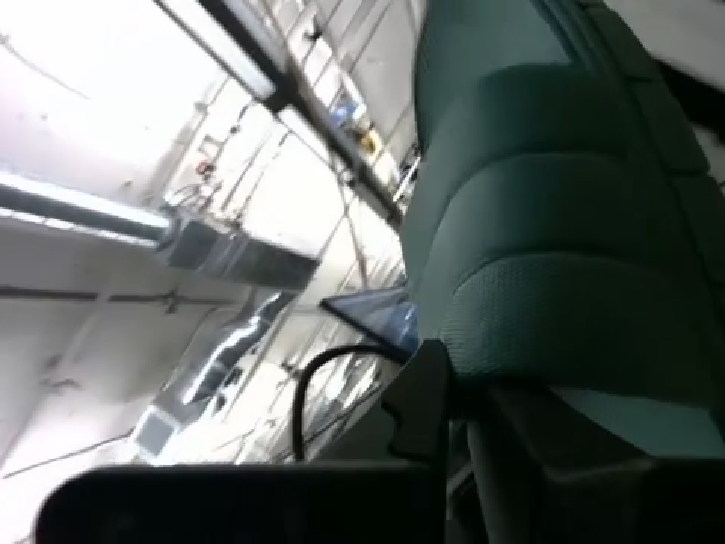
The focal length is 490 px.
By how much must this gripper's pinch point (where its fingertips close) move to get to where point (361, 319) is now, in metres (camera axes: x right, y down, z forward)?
(-0.020, 0.068, 0.798)

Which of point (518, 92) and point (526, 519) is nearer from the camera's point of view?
point (526, 519)

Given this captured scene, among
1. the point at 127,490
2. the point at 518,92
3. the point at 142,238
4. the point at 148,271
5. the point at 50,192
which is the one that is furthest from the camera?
the point at 148,271

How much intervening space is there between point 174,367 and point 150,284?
35.74 inches

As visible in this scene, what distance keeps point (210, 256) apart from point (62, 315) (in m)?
0.825

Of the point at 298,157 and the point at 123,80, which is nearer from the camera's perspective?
the point at 123,80

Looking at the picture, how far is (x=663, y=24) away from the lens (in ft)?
10.543

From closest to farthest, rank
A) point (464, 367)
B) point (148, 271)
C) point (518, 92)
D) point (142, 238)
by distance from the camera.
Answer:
point (464, 367) < point (518, 92) < point (142, 238) < point (148, 271)

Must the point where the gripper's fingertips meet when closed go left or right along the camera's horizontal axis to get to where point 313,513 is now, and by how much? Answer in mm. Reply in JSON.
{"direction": "left", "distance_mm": 24}

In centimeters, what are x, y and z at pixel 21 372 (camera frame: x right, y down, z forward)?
(-180.9, 53.8, 276.8)

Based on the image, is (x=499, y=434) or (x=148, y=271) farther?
(x=148, y=271)

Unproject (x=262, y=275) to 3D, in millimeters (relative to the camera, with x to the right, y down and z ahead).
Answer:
(-720, 28, 3647)

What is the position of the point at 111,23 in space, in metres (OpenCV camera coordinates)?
(-1.074, -1.068, 2.206)

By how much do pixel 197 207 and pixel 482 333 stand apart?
314.0 cm

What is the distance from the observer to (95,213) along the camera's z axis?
2.207 m

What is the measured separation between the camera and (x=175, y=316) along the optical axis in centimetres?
364.4

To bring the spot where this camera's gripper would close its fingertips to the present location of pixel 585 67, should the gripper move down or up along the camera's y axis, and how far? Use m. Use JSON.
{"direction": "up", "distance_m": 0.072}

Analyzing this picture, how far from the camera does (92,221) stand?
2.214 metres

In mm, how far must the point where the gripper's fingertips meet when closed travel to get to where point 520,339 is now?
23

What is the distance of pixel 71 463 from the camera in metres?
3.449

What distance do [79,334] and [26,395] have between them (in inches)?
15.93

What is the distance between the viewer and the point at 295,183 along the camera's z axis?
3.654 meters

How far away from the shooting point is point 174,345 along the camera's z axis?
3.775 m

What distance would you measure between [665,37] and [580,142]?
406.9 centimetres

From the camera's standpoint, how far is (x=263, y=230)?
3.603 m

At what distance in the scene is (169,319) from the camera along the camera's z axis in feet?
11.861
